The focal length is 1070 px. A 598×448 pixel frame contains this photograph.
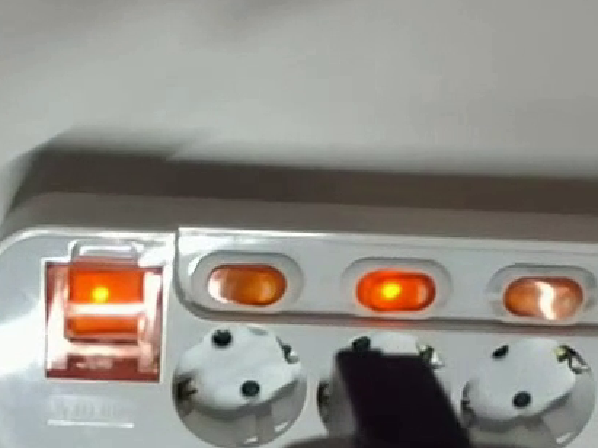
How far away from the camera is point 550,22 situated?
1.062 ft

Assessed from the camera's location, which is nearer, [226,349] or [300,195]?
[226,349]

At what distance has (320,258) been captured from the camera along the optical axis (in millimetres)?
299

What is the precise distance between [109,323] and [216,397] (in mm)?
43

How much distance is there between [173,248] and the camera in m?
0.29

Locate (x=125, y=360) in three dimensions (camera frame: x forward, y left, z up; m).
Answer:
(0.300, 0.050, -0.039)

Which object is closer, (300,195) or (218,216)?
(218,216)

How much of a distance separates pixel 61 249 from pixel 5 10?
7.3 centimetres

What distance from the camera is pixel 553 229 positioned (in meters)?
0.32

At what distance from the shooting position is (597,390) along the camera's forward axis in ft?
1.04

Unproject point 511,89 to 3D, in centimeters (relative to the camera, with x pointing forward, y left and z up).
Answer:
(32.8, -6.2, 3.9)

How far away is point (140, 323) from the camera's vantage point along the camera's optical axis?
298 millimetres

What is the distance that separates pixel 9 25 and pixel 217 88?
0.06 metres

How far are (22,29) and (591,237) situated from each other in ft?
0.57

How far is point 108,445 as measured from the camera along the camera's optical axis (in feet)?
1.01

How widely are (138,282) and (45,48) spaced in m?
0.07

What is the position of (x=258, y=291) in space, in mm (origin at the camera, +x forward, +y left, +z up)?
(300, 12, -19)

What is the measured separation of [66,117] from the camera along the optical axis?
1.039 feet

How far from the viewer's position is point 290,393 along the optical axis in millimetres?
316

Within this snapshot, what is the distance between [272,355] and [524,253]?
7.6 cm
